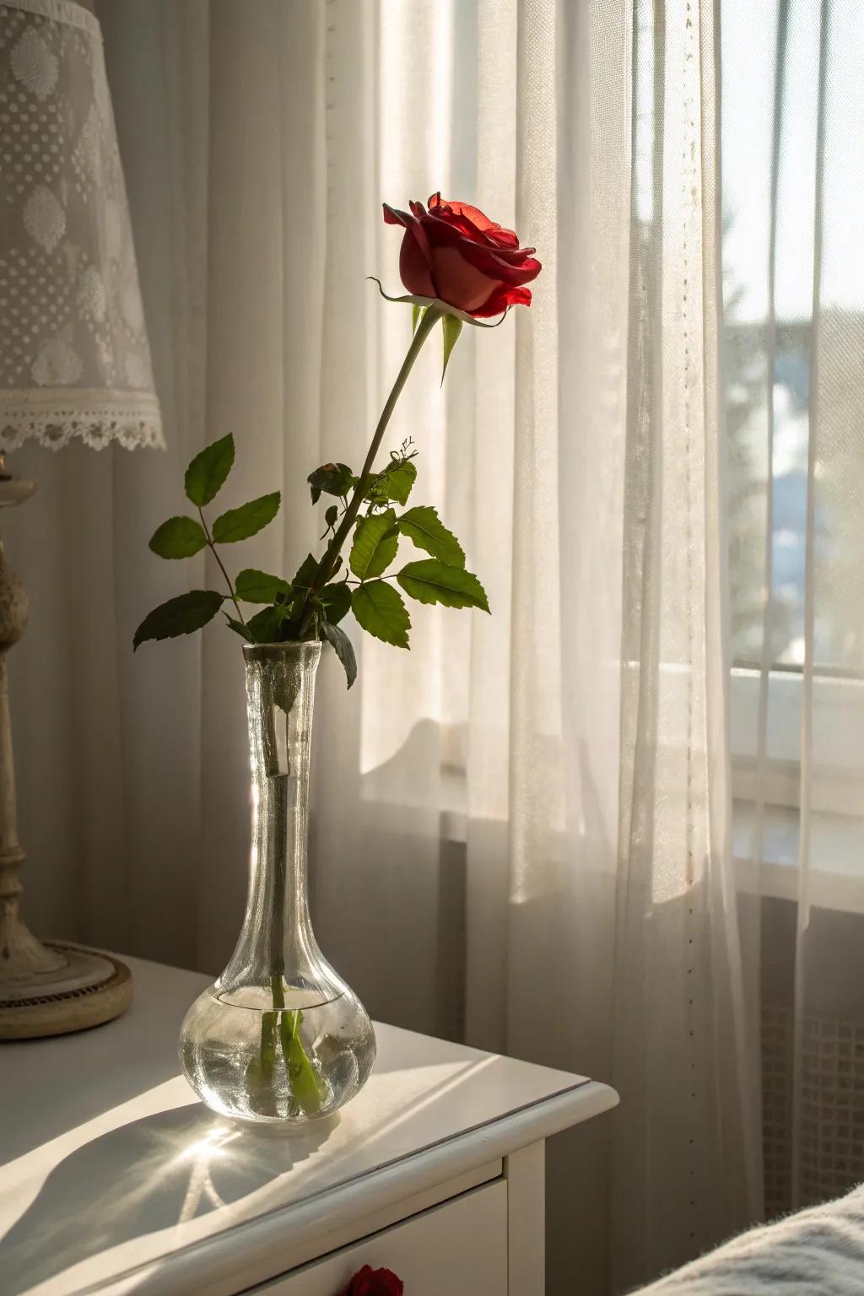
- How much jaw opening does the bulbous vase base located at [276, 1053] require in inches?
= 3.4
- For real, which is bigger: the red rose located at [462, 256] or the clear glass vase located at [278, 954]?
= clear glass vase
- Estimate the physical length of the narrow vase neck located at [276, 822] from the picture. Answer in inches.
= 6.3
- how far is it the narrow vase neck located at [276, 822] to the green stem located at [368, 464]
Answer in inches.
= 6.4
